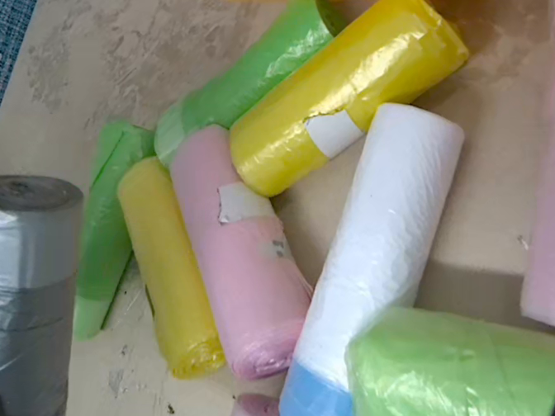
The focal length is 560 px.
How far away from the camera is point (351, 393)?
0.25 m

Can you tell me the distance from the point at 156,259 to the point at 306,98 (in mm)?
135

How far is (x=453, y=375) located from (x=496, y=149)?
0.11 metres

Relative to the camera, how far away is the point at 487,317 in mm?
260

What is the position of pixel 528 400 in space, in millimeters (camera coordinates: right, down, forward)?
(84, 57, 199)

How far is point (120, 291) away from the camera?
440 mm

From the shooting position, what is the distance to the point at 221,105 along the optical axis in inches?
13.88

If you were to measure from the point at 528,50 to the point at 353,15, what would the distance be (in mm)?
108

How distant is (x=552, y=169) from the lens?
21.2 centimetres

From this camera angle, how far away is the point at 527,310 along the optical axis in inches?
8.49

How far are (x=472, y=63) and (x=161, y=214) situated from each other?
20.5cm

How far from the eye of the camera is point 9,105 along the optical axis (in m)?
0.66

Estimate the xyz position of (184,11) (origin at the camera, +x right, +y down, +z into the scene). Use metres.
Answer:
(-0.081, -0.162, 0.466)

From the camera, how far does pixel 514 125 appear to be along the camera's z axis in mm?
264

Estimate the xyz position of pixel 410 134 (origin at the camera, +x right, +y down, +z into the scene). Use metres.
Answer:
(0.061, -0.033, 0.255)

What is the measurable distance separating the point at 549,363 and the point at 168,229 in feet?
0.74

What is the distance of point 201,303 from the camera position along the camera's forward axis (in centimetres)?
32.9
